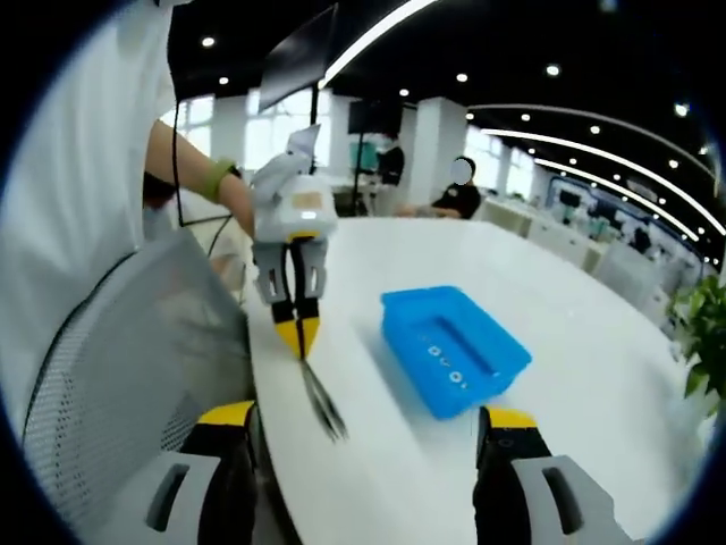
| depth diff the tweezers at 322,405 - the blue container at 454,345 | -88 millimetres. |
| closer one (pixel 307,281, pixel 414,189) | Pixel 307,281. |
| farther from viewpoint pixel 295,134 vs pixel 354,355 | Pixel 295,134. |
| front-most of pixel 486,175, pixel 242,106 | Pixel 242,106. |
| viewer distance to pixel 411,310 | 330 millimetres. |
